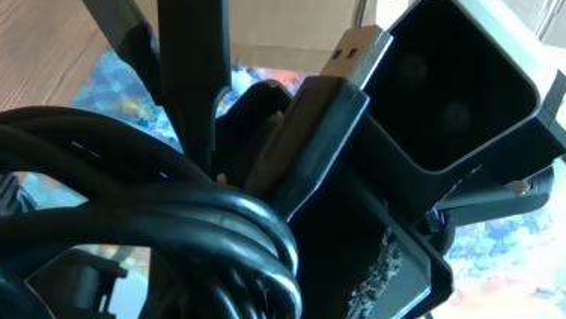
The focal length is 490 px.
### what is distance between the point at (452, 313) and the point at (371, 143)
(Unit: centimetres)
Taking depth into account, the point at (452, 313) and the point at (371, 143) are 143.4 cm apart.

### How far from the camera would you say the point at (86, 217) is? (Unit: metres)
From the viewpoint of this photo, the point at (86, 217) is 0.072 m away.

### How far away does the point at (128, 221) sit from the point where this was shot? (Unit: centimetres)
The z-distance from the camera to the point at (128, 221) is 7.3 cm.

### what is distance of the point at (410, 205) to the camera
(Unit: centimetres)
The range from the camera to the point at (410, 205) is 16.6 cm.

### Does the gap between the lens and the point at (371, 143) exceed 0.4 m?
No.

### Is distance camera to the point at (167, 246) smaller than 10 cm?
Yes.

